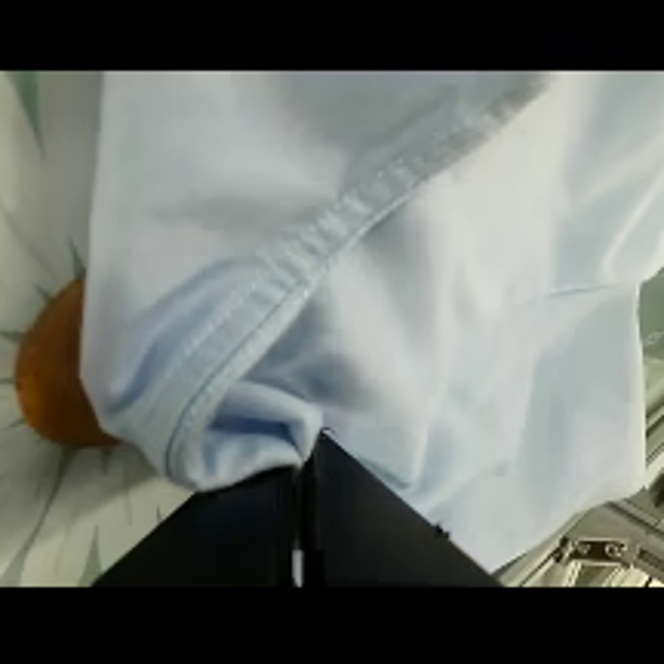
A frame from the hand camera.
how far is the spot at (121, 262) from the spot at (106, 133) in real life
About 18 mm, straight-line.

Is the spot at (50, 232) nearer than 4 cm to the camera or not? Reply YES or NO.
NO.

